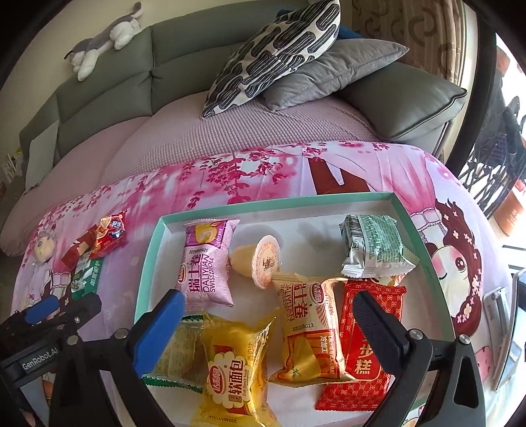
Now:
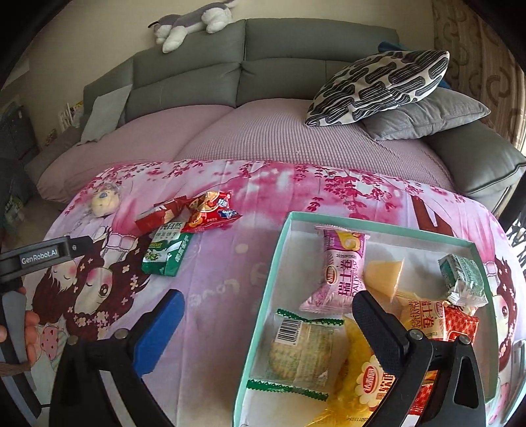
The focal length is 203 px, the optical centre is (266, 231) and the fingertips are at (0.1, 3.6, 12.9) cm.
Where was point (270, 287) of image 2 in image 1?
[145, 293]
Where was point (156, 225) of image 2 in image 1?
[75, 258]
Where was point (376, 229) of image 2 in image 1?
[248, 210]
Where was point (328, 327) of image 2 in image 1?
[192, 324]
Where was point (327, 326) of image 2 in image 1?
[191, 323]
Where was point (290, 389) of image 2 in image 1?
[175, 384]
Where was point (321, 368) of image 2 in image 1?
[187, 365]
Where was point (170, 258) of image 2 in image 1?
[86, 284]
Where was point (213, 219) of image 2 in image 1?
[107, 242]
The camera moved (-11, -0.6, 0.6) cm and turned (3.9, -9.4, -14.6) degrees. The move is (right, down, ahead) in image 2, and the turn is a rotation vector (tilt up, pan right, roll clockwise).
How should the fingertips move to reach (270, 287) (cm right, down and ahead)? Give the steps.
Match in image 1: (145, 293)
Lens distortion: too large to triangulate
Estimated depth: about 18.0 cm
Right of the camera = (x - centre x) * depth / focal length = (270 - 266) * 18.0 / 203 = 0.4 cm
Down from the camera = (y - centre y) * depth / focal length = (287 - 231) * 18.0 / 203 = 5.0 cm
From the fingertips = (right, down, depth) - fingertips = (0.4, 5.0, 18.0) - (0.1, 3.6, 12.9) = (0.3, 1.4, 5.1) cm
Between the fingers? no
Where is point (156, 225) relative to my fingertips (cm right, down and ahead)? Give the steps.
Match in image 1: (75, 258)
Lens distortion: too large to triangulate
Estimated depth: about 23.0 cm
Right of the camera: about -14.0 cm
Down from the camera: about -0.9 cm
From the fingertips = (right, down, depth) - fingertips = (-14.0, -0.9, 23.0) - (0.1, 3.6, 12.9) = (-14.1, -4.5, 10.1) cm
Between the fingers? no
